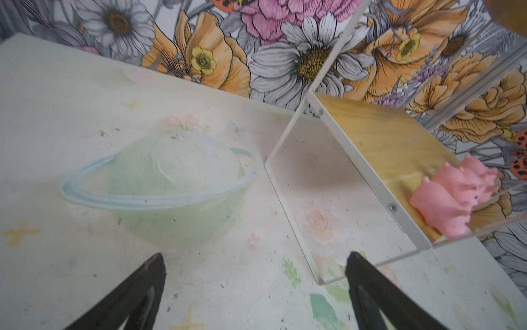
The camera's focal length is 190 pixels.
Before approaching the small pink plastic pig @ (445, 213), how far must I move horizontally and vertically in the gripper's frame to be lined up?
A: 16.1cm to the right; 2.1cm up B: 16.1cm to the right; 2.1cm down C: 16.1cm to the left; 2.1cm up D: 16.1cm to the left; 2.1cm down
B
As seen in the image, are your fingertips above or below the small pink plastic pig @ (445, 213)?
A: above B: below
B
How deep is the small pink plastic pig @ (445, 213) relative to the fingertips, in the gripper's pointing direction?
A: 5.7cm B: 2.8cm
A
